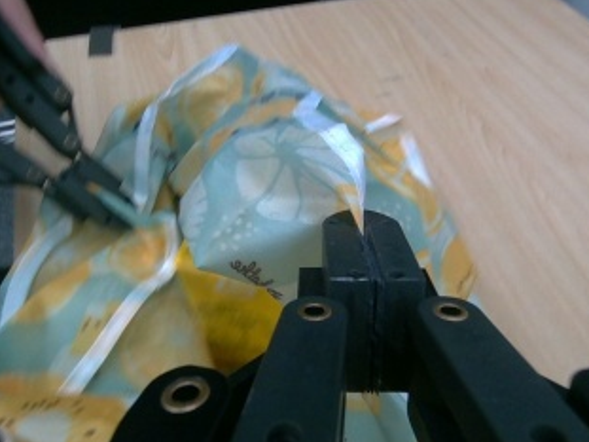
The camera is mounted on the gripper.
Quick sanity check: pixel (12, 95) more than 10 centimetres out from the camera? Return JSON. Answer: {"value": true}
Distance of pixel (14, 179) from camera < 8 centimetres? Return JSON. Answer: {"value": false}
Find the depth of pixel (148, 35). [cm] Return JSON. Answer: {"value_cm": 41.0}
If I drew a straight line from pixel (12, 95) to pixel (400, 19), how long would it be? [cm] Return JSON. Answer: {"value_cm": 38.7}
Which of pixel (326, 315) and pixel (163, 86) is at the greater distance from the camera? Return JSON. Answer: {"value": "pixel (163, 86)"}
